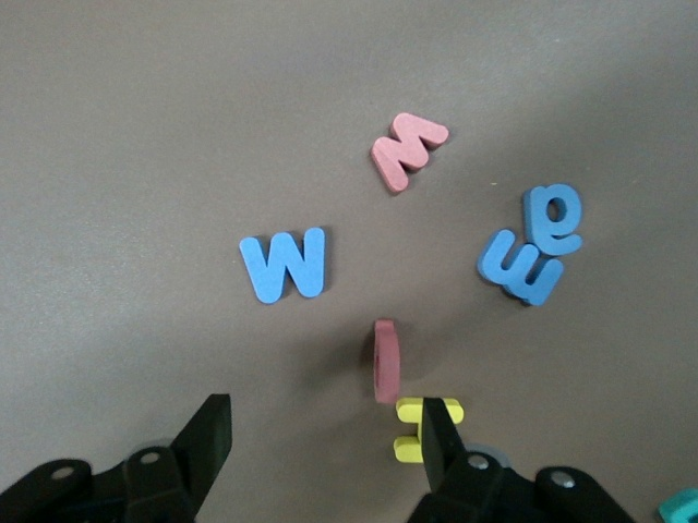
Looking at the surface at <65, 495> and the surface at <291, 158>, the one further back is the surface at <291, 158>.
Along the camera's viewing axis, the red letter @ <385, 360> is one hundred seventy-eight millimetres out.
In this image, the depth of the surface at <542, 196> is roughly one hundred ninety-two millimetres.
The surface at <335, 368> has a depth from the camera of two hundred four millimetres.
